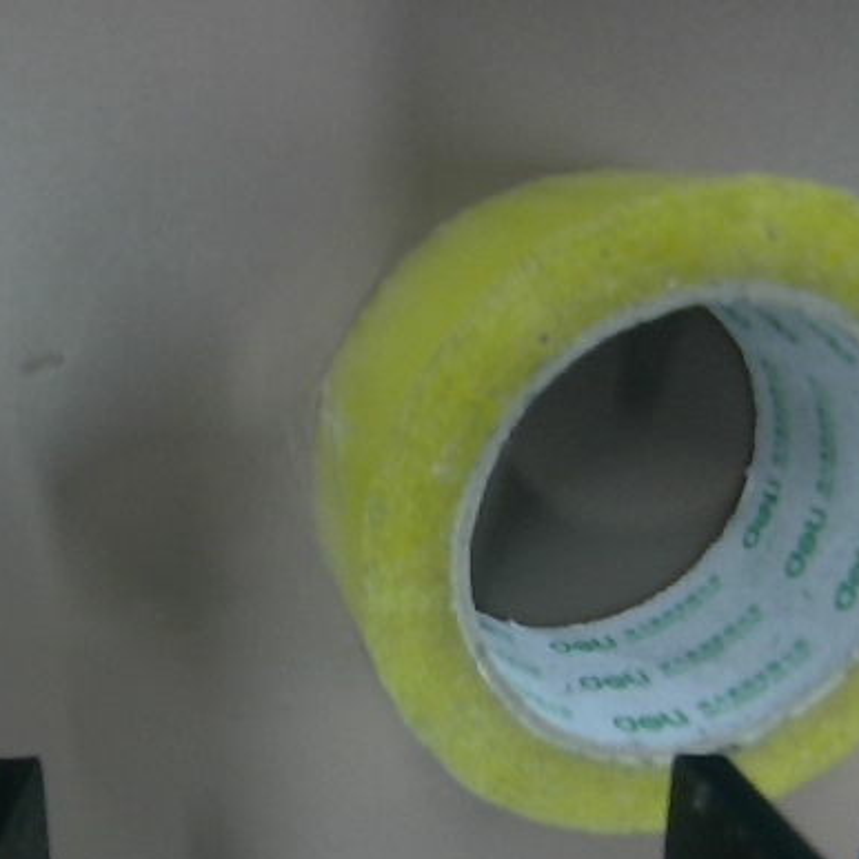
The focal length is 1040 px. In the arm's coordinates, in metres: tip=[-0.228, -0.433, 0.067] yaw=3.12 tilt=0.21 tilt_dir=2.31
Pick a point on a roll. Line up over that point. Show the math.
Roll: pixel (817, 611)
Where the gripper would land: (300, 618)
Offset right in the picture ≈ 0.092 m
Offset up in the picture ≈ 0.008 m
Picture right, in the arm's axes = (cos(yaw), sin(yaw)) = (cos(3.12), sin(3.12)) = (-1.000, 0.022)
Picture up, in the arm's axes = (-sin(yaw), cos(yaw)) = (-0.022, -1.000)
Move = offset right × picture right + offset up × picture up = 0.092 × (-1.000, 0.022) + 0.008 × (-0.022, -1.000) = (-0.092, -0.006) m
Goal = tip + move = (-0.228, -0.433) + (-0.092, -0.006) = (-0.320, -0.439) m
Distance to move = √((-0.092)² + (-0.006)²) = 0.092 m
Already lined up (within 0.02 m)? 0.092 ≥ 0.02, so no
